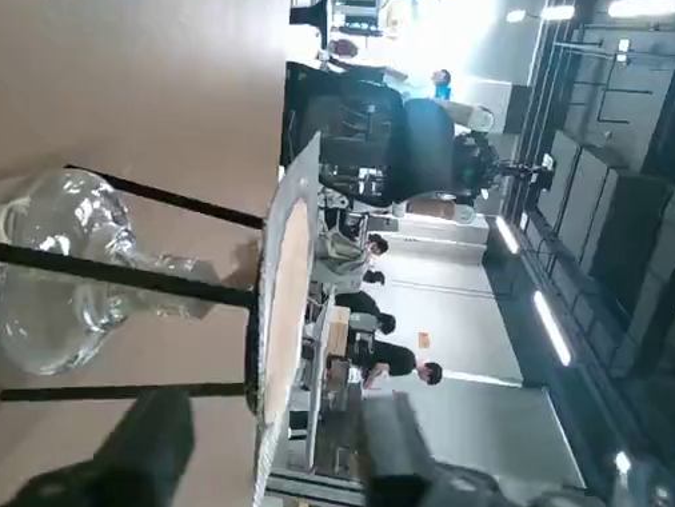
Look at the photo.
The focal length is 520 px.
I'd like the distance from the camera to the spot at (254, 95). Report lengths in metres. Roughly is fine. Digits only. 0.59
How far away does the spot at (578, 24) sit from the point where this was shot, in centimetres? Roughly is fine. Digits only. 555
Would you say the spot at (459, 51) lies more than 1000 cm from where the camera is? no
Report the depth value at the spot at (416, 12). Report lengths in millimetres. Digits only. 5492
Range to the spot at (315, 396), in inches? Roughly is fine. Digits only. 107
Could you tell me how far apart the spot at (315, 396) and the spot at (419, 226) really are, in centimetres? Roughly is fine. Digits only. 412
